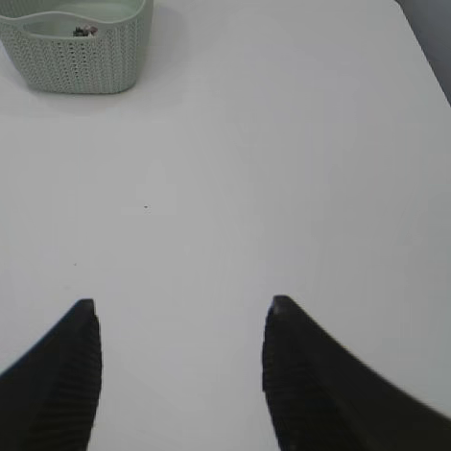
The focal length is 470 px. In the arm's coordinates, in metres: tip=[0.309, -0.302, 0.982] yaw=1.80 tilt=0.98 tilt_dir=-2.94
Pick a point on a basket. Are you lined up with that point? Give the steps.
Basket: pixel (73, 42)
Going straight down, the gripper lands at: (161, 430)
Offset right in the image ≈ -0.086 m
Offset up in the image ≈ 0.325 m
Image right, in the arm's axes = (cos(yaw), sin(yaw)) = (cos(1.80), sin(1.80)) = (-0.227, 0.974)
Image up, in the arm's axes = (-sin(yaw), cos(yaw)) = (-0.974, -0.227)
Move = offset right × image right + offset up × image up = -0.086 × (-0.227, 0.974) + 0.325 × (-0.974, -0.227) = (-0.297, -0.158) m
New position = tip + move = (0.309, -0.302) + (-0.297, -0.158) = (0.012, -0.460) m
Distance to move = √((-0.297)² + (-0.158)²) = 0.336 m
Lined up (within 0.02 m)? 0.336 ≥ 0.02, so no
